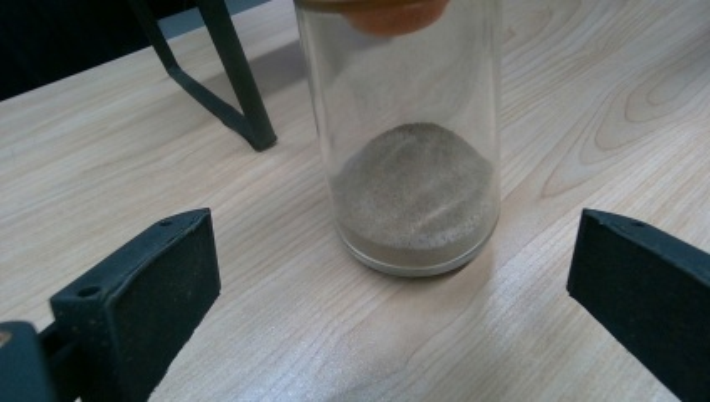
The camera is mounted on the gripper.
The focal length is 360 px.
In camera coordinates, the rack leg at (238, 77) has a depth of 0.195 m.
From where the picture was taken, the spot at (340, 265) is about 0.155 m away.
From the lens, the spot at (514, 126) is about 0.208 m away.
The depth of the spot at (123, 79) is 0.372 m.
